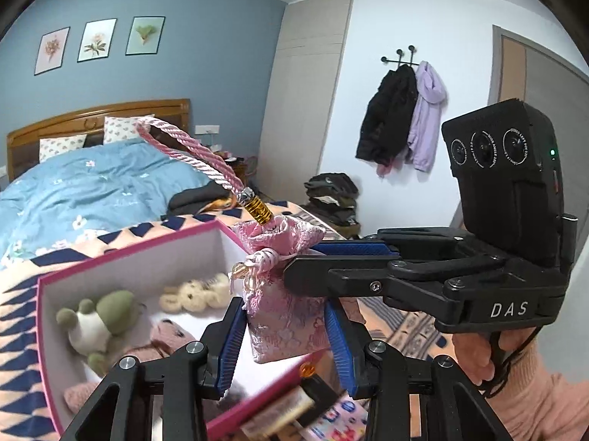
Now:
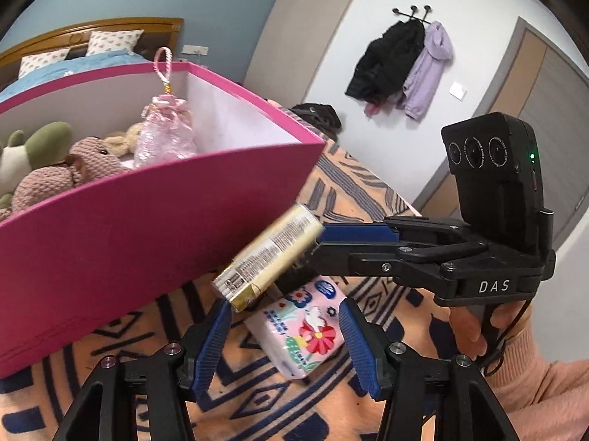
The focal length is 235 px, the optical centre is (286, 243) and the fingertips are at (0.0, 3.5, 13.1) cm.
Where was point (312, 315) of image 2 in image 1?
[340, 425]
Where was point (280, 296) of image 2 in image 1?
[319, 416]
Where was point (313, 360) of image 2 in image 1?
out of view
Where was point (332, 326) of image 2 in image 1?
[353, 429]
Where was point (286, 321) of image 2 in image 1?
[324, 433]
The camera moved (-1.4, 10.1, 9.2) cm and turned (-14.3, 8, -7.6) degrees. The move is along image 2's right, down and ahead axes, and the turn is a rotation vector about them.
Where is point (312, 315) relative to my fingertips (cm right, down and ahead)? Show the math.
In image 1: (340, 425)
Lens distortion: too large to triangulate
Depth ≈ 15.5 cm
Right of the camera ≈ 1.8 cm
Down from the camera ≈ 5.0 cm
Offset = (right, down, depth) − fingertips = (1.8, 5.0, 15.5) − (0.0, 3.5, 13.1) = (1.8, 1.5, 2.4) cm
Between the fingers? no
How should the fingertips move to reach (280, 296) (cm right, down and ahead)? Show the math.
In image 1: (319, 416)
Lens distortion: too large to triangulate
Depth ≈ 17.1 cm
Right of the camera = (x − centre x) × depth ÷ focal length = (280 − 286) × 17.1 ÷ 235 = -0.4 cm
Down from the camera = (y − centre y) × depth ÷ focal length = (296 − 243) × 17.1 ÷ 235 = 3.9 cm
Offset = (right, down, depth) − fingertips = (-0.4, 3.9, 17.1) − (0.0, 3.5, 13.1) = (-0.4, 0.4, 4.0) cm
Between the fingers? no
